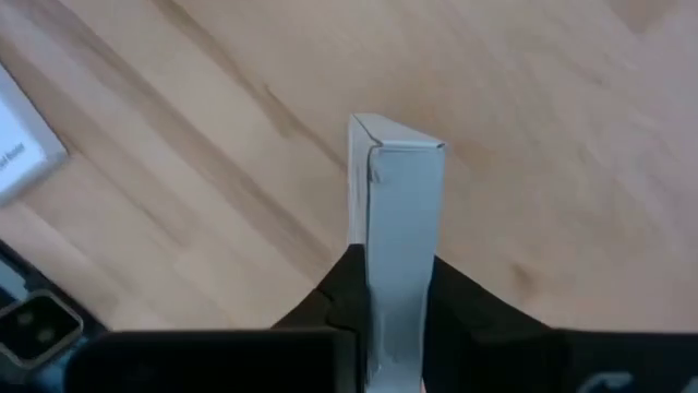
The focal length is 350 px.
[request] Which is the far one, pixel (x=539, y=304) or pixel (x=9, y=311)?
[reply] pixel (x=9, y=311)
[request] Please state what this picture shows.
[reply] The picture shows a narrow white box held between the dark jaws of a gripper above a light wooden surface.
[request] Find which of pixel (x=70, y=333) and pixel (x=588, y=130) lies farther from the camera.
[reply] pixel (x=70, y=333)
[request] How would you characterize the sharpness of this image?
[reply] Somewhat soft and blurry
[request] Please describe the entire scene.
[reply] A black gripper at the bottom of the view holds a slim white box upright over a pale surface with diagonal wood grain. At the left edge, part of a white object with dark lettering is visible, and below it is a dark device with a rounded, camera-like panel. The rest of the wooden surface appears clear.
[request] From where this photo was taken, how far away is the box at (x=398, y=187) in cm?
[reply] 6.8
